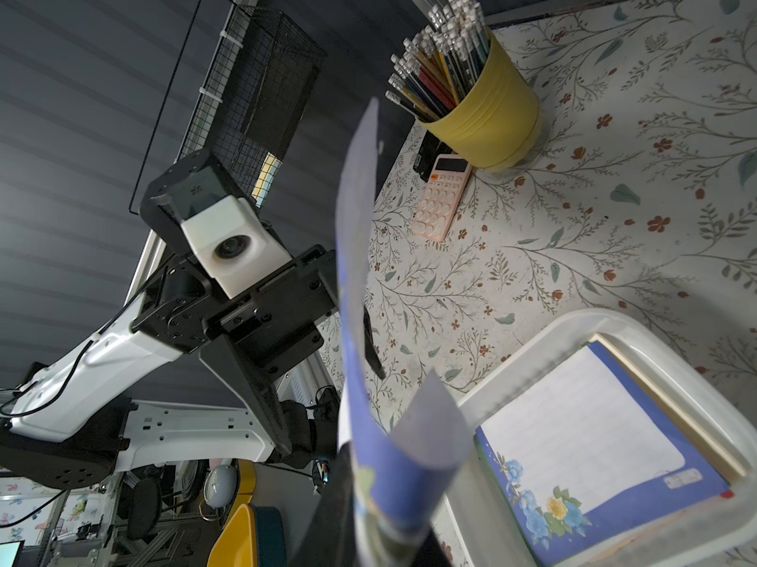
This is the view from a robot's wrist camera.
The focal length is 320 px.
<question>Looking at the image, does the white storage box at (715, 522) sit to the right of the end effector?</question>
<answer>Yes</answer>
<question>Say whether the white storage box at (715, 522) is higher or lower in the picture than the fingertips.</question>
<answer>Lower</answer>
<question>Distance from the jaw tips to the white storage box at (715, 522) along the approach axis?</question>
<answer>About 74 millimeters</answer>
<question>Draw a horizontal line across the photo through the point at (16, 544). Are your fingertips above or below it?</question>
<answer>Above</answer>
